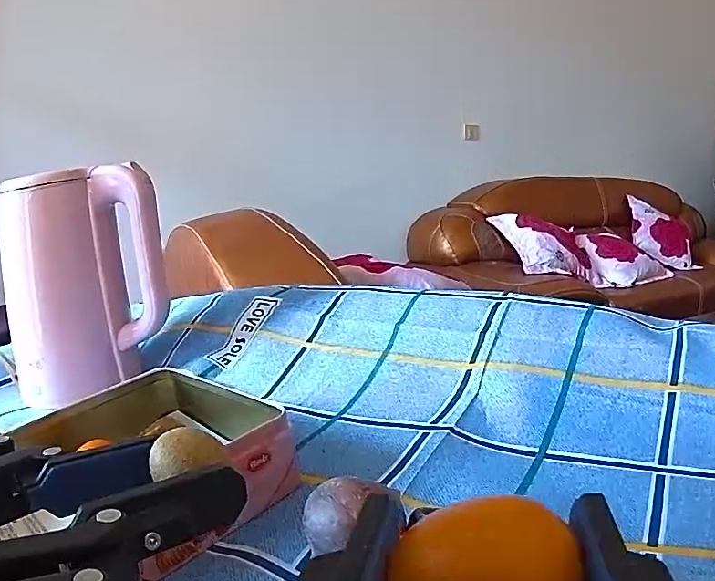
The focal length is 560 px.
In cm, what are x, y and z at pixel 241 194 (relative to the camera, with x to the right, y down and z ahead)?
(-52.0, -42.3, 241.5)

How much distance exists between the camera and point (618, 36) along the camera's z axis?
120.58 inches

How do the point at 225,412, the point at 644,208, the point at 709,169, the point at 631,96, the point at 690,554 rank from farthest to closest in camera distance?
the point at 709,169, the point at 631,96, the point at 644,208, the point at 225,412, the point at 690,554

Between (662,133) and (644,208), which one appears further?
(662,133)

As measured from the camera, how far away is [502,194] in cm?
267.5

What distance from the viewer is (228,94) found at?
231.8cm

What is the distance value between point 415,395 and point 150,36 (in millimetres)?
2308

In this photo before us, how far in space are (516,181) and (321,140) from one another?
1014 millimetres

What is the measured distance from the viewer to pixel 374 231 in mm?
2682

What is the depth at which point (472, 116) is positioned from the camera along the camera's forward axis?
109.47 inches

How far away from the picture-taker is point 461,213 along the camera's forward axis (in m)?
2.56

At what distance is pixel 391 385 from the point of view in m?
0.43

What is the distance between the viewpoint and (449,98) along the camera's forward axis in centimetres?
271.5

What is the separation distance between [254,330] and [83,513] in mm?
416

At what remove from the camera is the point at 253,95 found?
7.738ft

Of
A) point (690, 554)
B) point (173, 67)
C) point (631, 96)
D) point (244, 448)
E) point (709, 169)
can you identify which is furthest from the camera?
point (709, 169)

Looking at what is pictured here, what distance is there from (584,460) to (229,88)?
234.6cm

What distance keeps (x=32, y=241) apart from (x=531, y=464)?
46.0 cm

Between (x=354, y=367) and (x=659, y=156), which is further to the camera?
(x=659, y=156)

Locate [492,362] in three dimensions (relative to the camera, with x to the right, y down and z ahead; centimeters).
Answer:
(10.2, 5.4, 41.3)

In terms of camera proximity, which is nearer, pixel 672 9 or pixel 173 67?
pixel 173 67

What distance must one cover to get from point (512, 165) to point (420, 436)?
9.153 feet

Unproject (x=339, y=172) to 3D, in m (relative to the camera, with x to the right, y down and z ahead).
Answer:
(-0.095, -0.545, 2.573)
